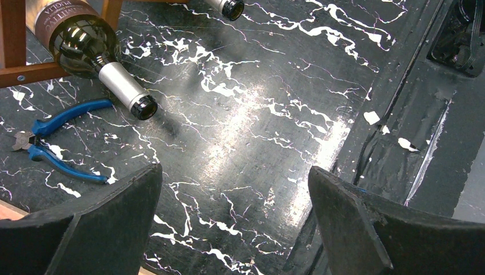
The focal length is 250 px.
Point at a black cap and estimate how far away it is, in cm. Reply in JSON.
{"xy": [143, 108], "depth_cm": 26.2}
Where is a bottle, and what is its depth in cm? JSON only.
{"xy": [75, 34], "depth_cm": 26.3}
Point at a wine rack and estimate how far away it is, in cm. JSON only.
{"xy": [19, 74], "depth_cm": 27.4}
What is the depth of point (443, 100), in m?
0.34
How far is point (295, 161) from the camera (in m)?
0.33
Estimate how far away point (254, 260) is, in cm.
30.9
